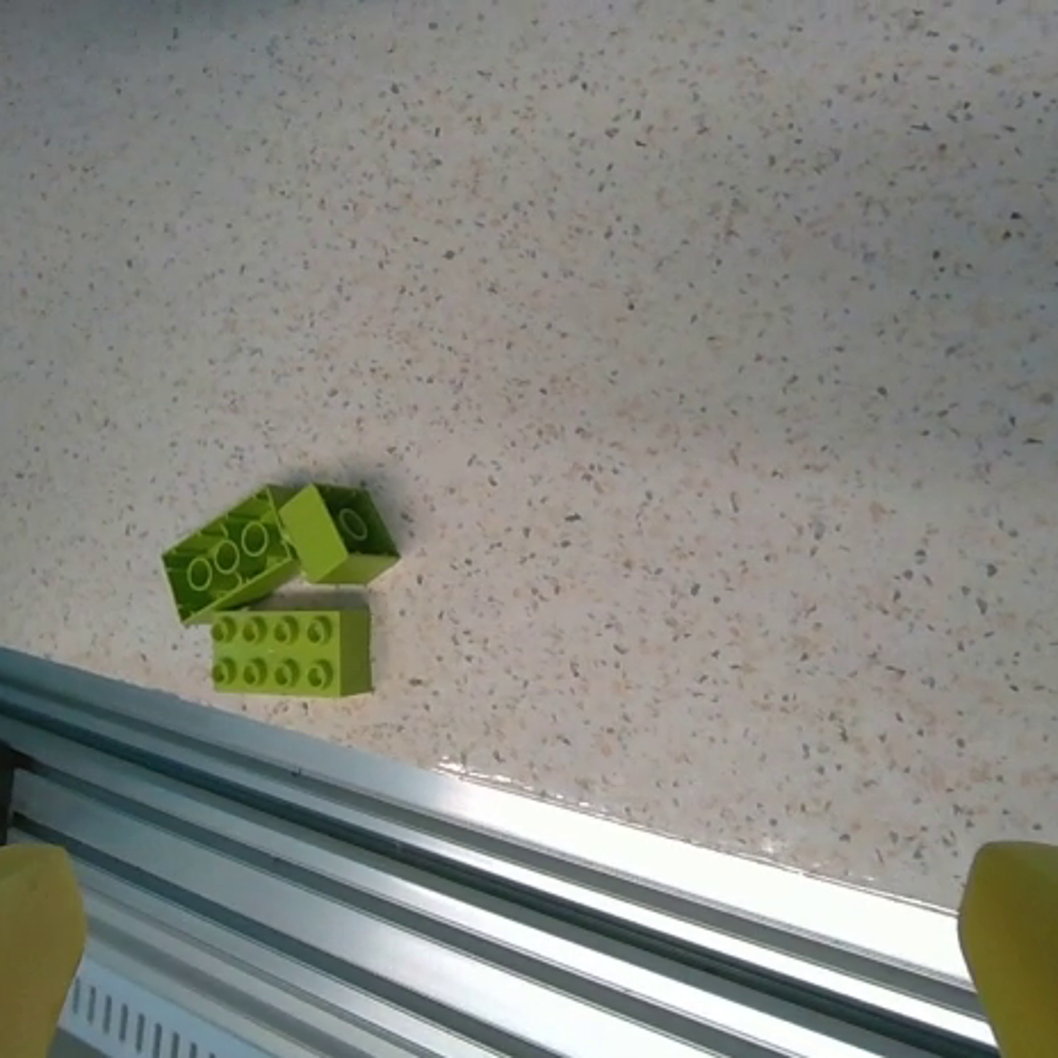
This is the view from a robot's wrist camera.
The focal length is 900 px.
The real width of the lego at pixel x=277, y=650 is roughly 3.1 centimeters.
The depth of the ribbed aluminium rail is 34.8 centimeters.
The distance of the lego at pixel x=277, y=650 from the ribbed aluminium rail at pixel x=322, y=917 is about 10.7 centimeters.
The distance from the camera to the lego at pixel x=277, y=650 comes out to 33.6 centimeters.
